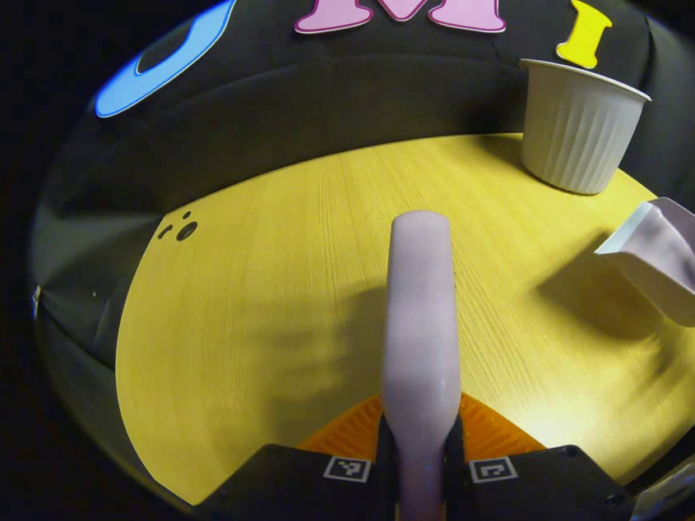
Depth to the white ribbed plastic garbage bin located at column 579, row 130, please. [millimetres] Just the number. 222
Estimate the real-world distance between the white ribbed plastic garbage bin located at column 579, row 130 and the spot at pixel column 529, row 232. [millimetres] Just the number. 211
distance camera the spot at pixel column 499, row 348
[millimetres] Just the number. 191
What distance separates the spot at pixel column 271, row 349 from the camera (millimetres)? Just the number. 246
